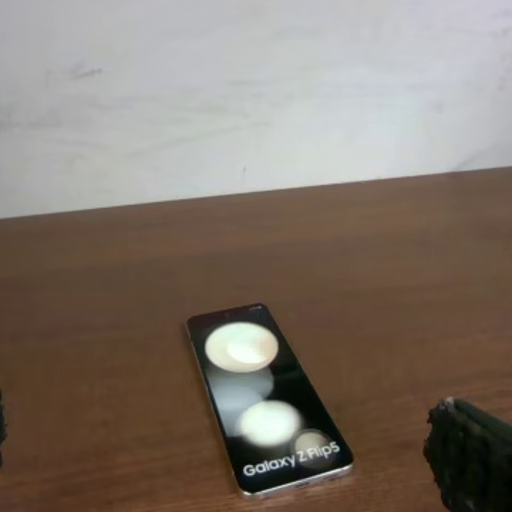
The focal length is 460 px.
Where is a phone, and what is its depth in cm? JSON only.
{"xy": [289, 452], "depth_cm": 27.4}
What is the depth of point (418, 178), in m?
0.651
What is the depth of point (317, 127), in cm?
60.5
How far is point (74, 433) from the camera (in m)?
0.301
